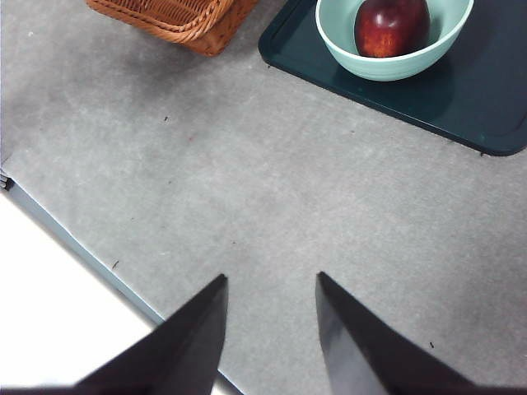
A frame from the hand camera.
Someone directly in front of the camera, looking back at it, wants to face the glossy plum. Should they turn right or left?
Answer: left
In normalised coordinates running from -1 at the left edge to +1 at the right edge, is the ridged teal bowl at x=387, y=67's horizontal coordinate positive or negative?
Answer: positive
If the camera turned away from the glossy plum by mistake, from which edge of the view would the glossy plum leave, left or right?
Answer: right
